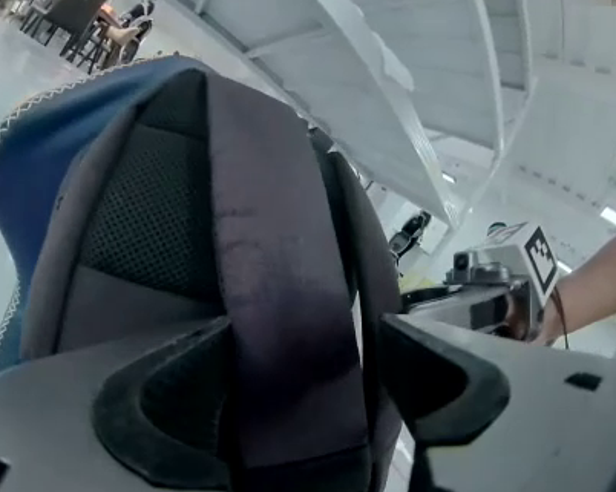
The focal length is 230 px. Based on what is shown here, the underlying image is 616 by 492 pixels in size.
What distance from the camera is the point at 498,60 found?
0.739 metres

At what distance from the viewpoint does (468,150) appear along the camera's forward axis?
3.701m

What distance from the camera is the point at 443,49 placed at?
55.6 centimetres

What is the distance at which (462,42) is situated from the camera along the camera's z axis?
46.8 centimetres

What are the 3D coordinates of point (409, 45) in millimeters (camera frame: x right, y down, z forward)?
(403, -758, 645)

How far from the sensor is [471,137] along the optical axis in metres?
0.915

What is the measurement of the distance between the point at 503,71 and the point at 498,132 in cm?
50.0

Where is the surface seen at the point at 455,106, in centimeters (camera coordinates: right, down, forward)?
(66.0, -59.1, 79.7)

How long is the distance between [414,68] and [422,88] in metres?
0.122

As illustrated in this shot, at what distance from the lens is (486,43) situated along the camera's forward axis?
1.327 ft

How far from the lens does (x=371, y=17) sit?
61.2 centimetres

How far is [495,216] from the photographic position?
12.737 ft

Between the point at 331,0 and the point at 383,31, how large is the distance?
721mm

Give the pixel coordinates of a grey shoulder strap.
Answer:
(271, 281)
